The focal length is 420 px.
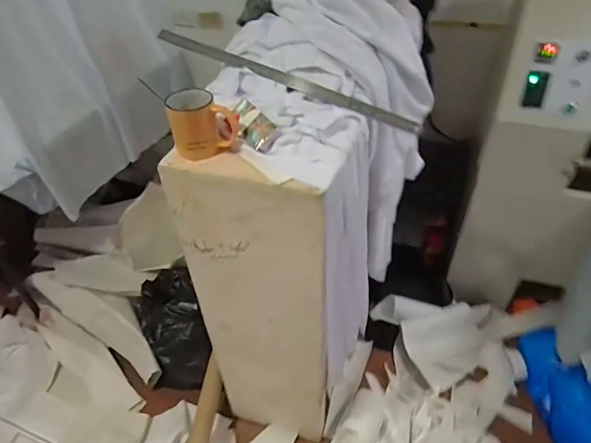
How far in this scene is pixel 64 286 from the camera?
61.83 inches

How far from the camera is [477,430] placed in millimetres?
1338

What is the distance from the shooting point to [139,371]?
149.4 cm

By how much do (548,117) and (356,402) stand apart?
1.059m

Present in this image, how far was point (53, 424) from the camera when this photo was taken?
1.444 m

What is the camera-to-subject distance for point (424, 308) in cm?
167.6

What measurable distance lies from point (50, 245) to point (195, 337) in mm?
758

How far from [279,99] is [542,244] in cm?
113.5

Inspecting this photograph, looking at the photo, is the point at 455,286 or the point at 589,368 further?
the point at 455,286

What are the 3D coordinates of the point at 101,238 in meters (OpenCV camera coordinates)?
(-0.822, 0.073, 1.764)

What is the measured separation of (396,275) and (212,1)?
4.952 feet

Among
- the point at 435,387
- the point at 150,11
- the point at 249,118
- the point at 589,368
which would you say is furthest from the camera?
the point at 150,11

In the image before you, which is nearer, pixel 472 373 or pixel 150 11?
pixel 472 373

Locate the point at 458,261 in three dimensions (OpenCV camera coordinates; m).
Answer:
(0.633, 0.154, 1.611)

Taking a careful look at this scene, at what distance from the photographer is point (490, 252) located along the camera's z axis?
1543 mm

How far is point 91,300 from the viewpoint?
61.77 inches

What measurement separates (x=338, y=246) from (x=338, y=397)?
2.826 feet

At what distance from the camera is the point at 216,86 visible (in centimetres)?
84.0

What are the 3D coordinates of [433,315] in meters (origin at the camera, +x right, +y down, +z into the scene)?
(0.551, 0.374, 1.661)

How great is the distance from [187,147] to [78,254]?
1246 millimetres

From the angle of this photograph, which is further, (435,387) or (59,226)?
(59,226)

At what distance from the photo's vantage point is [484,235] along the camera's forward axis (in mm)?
1493

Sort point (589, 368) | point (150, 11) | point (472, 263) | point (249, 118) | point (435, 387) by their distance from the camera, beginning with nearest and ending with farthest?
point (249, 118) < point (589, 368) < point (435, 387) < point (472, 263) < point (150, 11)
